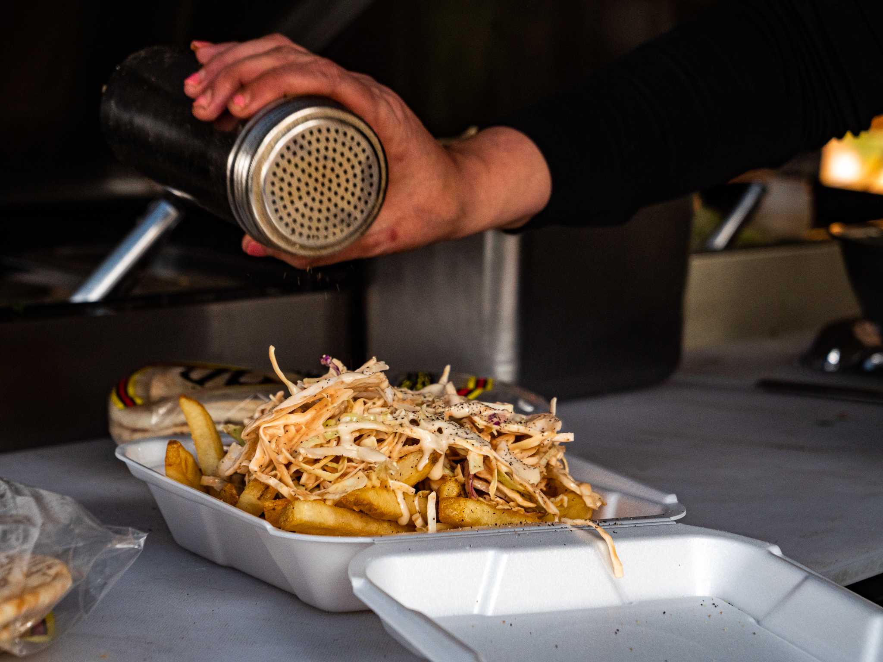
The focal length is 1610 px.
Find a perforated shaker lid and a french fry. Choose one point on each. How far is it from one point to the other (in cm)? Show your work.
Perforated shaker lid: pixel (308, 176), depth ~ 69.8 cm
French fry: pixel (334, 521), depth ~ 66.2 cm
Offset across the image ~ 14.6 cm
Depth offset = 69.8 - 66.2 = 3.6 cm
Total distance = sqrt(offset across the image**2 + depth offset**2) = sqrt(14.6**2 + 3.6**2) = 15.0 cm
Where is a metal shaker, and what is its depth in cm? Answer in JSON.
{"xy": [249, 162], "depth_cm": 68.8}
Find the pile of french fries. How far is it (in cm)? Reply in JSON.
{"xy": [380, 461], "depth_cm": 70.2}
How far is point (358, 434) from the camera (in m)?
0.716
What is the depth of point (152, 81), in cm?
75.4
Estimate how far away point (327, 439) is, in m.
0.713
